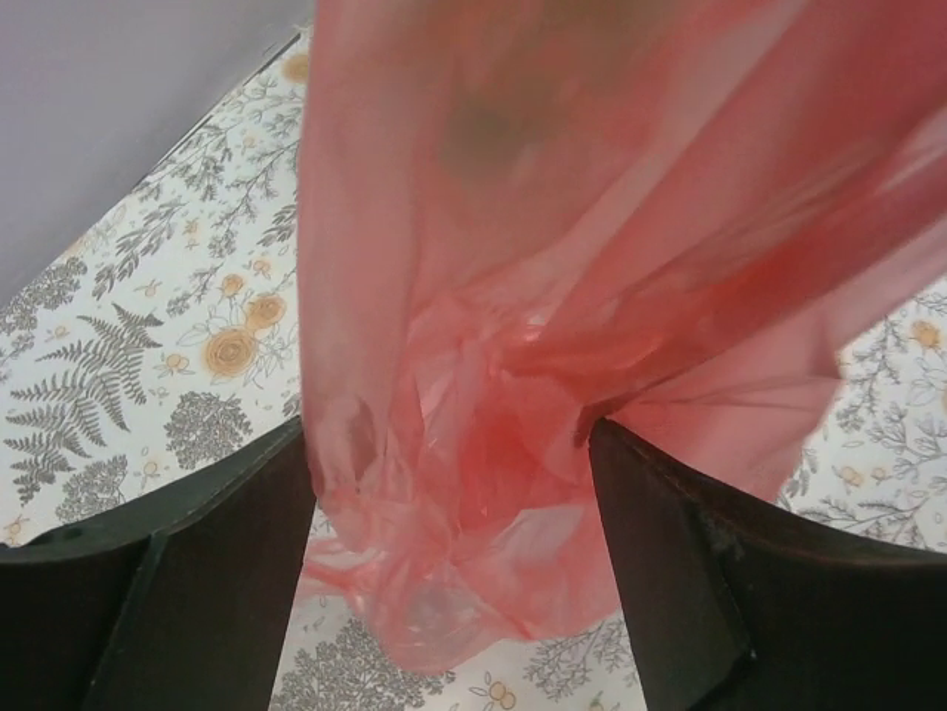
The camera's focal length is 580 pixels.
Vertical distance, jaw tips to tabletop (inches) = 9.8
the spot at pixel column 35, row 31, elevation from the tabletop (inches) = 4.8
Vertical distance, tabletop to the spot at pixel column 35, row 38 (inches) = 4.6
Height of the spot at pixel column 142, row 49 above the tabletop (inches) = 2.6
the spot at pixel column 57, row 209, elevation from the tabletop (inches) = 0.7
